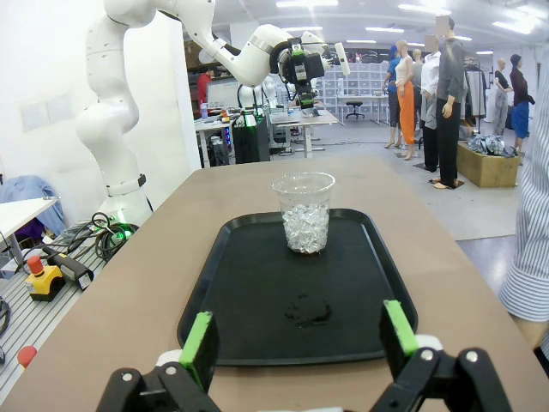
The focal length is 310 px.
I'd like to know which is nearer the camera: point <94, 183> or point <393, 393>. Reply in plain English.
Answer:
From the camera's viewpoint, the closer of point <94, 183> and point <393, 393> is point <393, 393>.
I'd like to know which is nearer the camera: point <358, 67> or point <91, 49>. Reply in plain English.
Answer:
From the camera's viewpoint, the closer of point <358, 67> and point <91, 49> is point <91, 49>.
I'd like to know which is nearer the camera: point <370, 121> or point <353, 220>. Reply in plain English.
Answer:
From the camera's viewpoint, the closer of point <370, 121> and point <353, 220> is point <353, 220>.
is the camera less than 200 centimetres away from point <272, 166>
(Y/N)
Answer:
Y
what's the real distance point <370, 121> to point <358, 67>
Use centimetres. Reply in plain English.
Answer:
Taking depth into account, point <370, 121> and point <358, 67> are 107.2 centimetres apart.
